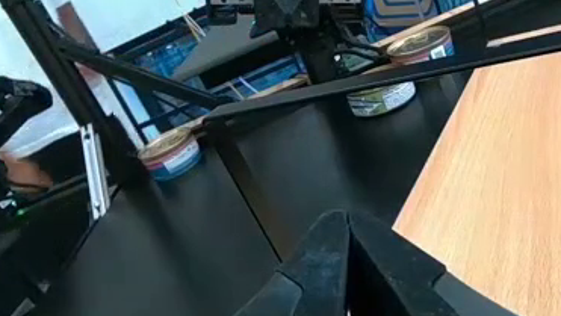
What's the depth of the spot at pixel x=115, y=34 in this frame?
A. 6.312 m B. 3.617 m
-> B. 3.617 m
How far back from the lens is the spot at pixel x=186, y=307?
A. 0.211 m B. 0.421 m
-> B. 0.421 m
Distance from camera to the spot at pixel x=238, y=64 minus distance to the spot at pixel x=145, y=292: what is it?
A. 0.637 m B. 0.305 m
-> A. 0.637 m
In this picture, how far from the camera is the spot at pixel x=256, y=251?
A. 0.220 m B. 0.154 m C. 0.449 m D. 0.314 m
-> C. 0.449 m
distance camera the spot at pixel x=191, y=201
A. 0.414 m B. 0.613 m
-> B. 0.613 m
